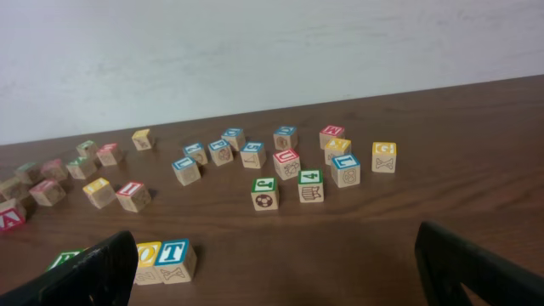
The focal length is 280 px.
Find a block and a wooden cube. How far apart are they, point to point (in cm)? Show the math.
Block: at (176, 258), depth ≈ 26.8 cm
Wooden cube: at (286, 157), depth ≈ 39.1 cm
Gap across the image ≈ 14.9 cm
Depth gap = 39.1 - 26.8 = 12.3 cm
Straight-line distance = sqrt(gap across the image^2 + depth gap^2) = sqrt(14.9^2 + 12.3^2) = 19.3 cm
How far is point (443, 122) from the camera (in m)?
0.461
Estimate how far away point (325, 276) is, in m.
0.262
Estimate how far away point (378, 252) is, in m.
0.274
